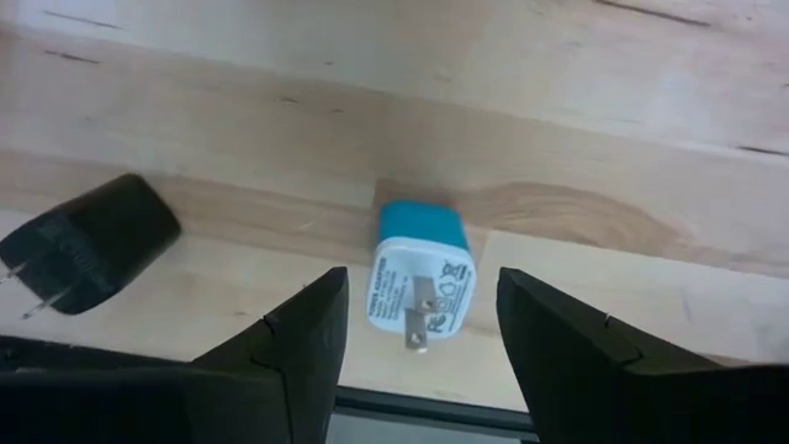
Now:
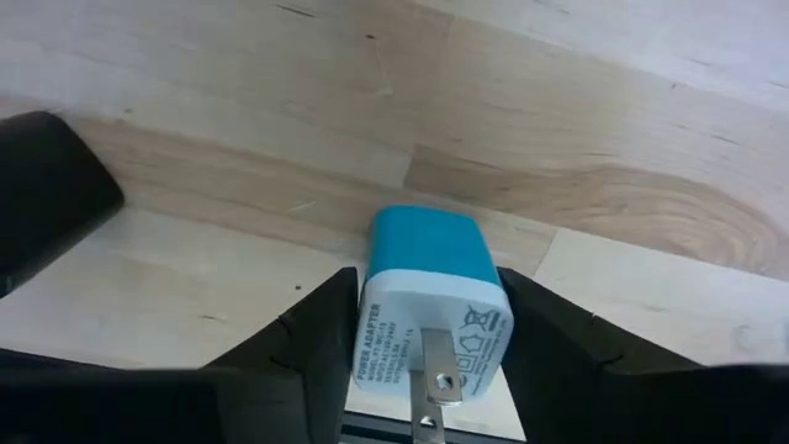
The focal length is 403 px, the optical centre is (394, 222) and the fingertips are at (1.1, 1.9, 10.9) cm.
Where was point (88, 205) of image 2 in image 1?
[157, 235]
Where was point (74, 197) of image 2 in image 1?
[152, 229]
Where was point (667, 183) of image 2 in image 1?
[562, 192]
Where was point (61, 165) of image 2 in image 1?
[140, 208]
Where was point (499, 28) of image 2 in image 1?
[424, 98]
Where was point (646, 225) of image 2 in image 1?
[554, 223]
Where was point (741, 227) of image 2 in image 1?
[625, 221]
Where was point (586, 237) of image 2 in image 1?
[510, 235]
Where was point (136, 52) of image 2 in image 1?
[187, 131]
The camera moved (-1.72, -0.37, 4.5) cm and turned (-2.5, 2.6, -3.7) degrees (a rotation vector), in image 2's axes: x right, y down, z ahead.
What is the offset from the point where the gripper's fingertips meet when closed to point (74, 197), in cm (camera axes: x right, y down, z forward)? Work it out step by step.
Same point in image 1: (152, 229)
Lens distortion: small
With the camera's turn undone = (152, 229) rotated by (2.5, -2.6, 3.7) degrees = (127, 195)
Shift in x = 127 - 74 = 53 px
Pixels from centre = 127 - 394 = -267 px
Depth = (focal length * move right - pixels from centre * move ahead) / shift = (403 * (-1.72) - (-267) * 4.5) / 53 = (-693.16 - (-1201.5)) / 53 = 508.34 / 53 = 9.6 cm
Right of the camera = (x - centre x) * depth / focal length = (74 - 394) * 9.6 / 403 = -7.6 cm
Down from the camera = (y - centre y) * depth / focal length = (197 - 222) * 9.6 / 403 = -0.6 cm
From the fingertips = (right, down, depth) - fingertips = (-7.6, -0.6, 9.6) - (1.1, 1.9, 10.9) = (-8.7, -2.5, -1.3) cm
Between the fingers? no
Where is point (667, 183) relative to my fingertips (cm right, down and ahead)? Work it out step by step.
Same point in image 1: (562, 192)
Lens distortion: small
With the camera's turn undone = (562, 192) rotated by (2.5, -2.6, 3.7) degrees = (544, 185)
Shift in x = 544 - 667 = -123 px
Pixels from centre = 544 - 394 = 150 px
Depth = (focal length * move right - pixels from centre * move ahead) / shift = (403 * (-1.72) - 150 * 4.5) / (-123) = (-693.16 - 675) / (-123) = -1368.16 / (-123) = 11.1 cm
Right of the camera = (x - centre x) * depth / focal length = (667 - 394) * 11.1 / 403 = 7.5 cm
Down from the camera = (y - centre y) * depth / focal length = (183 - 222) * 11.1 / 403 = -1.1 cm
From the fingertips = (right, down, depth) - fingertips = (7.5, -1.1, 11.1) - (1.1, 1.9, 10.9) = (6.4, -3.0, 0.2) cm
Between the fingers? no
